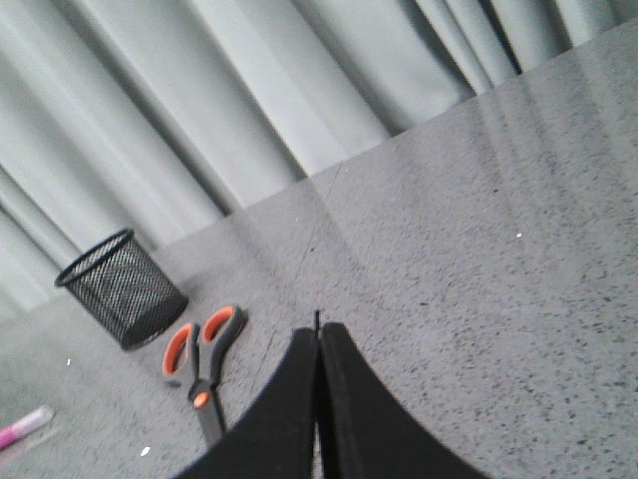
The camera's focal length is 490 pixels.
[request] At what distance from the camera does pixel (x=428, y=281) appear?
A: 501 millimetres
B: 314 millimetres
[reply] B: 314 millimetres
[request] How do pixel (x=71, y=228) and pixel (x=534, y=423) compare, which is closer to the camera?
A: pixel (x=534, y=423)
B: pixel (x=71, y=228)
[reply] A: pixel (x=534, y=423)
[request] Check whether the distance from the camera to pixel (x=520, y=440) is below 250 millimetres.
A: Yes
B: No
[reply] A: Yes
